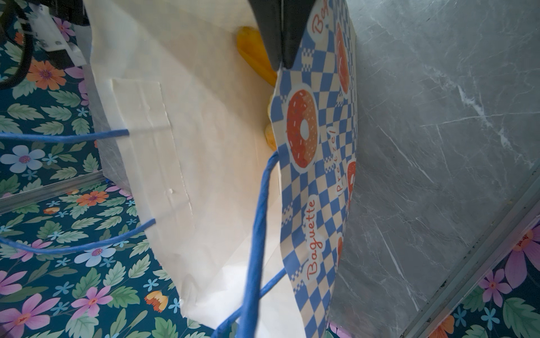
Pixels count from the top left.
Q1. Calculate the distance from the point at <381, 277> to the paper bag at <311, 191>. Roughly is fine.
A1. 388 millimetres

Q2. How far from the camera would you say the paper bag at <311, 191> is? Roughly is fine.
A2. 116 millimetres

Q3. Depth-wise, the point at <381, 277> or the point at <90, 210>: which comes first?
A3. the point at <381, 277>

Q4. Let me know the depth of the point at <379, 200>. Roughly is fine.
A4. 343 millimetres

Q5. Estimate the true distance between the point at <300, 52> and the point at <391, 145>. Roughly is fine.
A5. 282 millimetres

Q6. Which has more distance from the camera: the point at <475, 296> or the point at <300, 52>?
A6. the point at <475, 296>

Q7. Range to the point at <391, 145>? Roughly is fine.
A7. 311 millimetres

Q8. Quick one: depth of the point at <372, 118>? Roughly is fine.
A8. 310 millimetres

